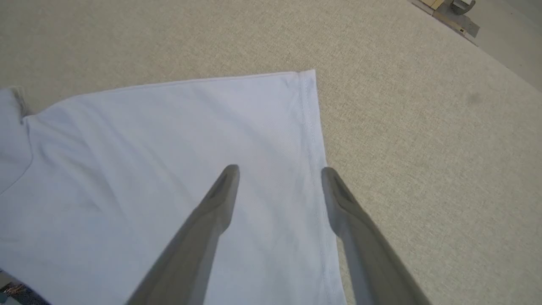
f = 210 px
> What's the depth to the stitched hem @ column 313, row 127, in inches? Leave out the unit.
8.3
> What distance is point column 158, row 242 from the camera at, in inches? Leave out the unit.
8.0
> For this image, is the camera closer to point column 72, row 225 or not, when compared with point column 222, row 204? Write 1 for yes and 0 for no.
0
> Guess how far point column 120, row 167 is from the lens. Answer in inches. Leave out the unit.
8.1
